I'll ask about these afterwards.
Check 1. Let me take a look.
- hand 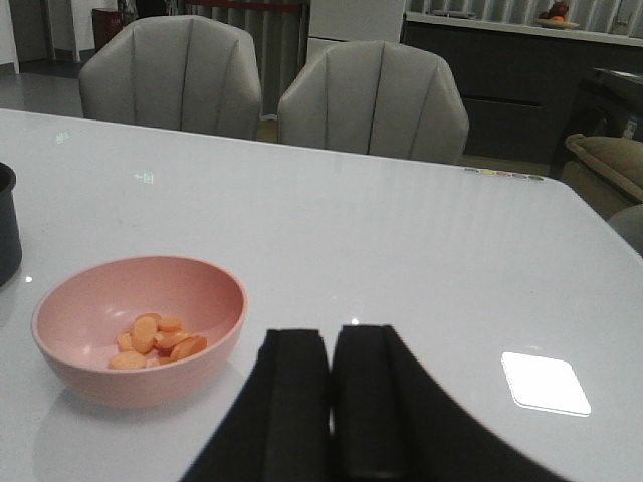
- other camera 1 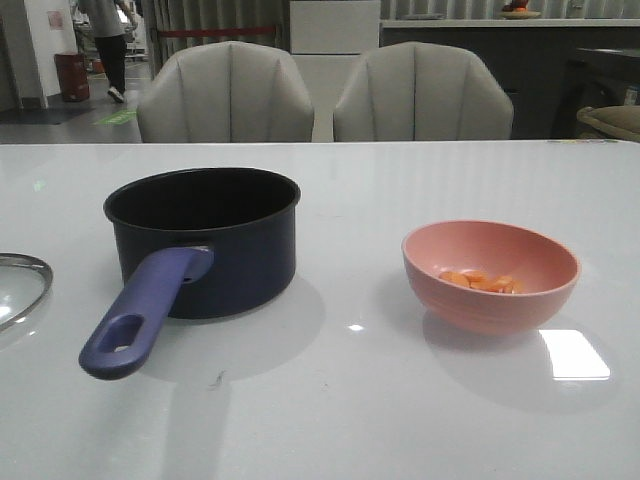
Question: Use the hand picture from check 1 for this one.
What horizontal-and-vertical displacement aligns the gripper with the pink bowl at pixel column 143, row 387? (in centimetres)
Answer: 10.5 cm left; 11.5 cm down

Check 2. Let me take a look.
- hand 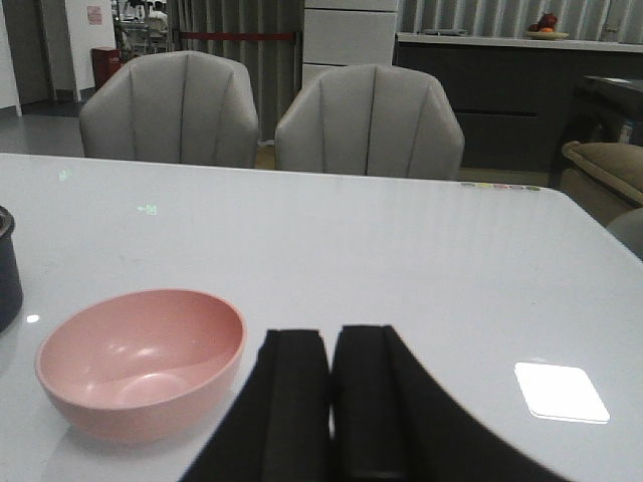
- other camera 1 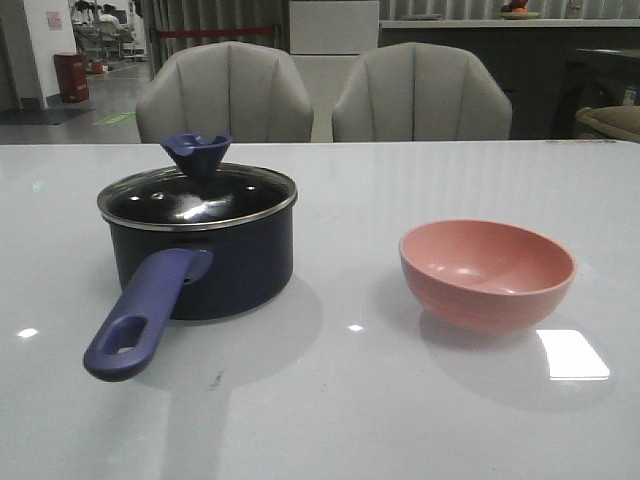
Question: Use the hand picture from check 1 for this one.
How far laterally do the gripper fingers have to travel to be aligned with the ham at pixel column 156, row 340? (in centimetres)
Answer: 12.3 cm left

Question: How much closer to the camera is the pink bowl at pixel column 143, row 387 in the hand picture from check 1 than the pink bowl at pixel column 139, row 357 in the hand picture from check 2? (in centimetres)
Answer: 9.9 cm

